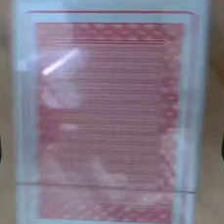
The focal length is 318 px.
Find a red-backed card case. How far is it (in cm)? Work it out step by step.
Pixel: (106, 117)
Edges: (15, 120), (201, 120)
Size in pixels = 201 - 15 = 186 px
Actual size ~ 6.7 cm
Depth = focal length * actual size / size in pixels = 318 * 6.7 / 186 = 11.5 cm
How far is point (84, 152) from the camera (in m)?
0.117
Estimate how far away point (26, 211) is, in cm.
12.2
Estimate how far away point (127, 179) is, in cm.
11.7
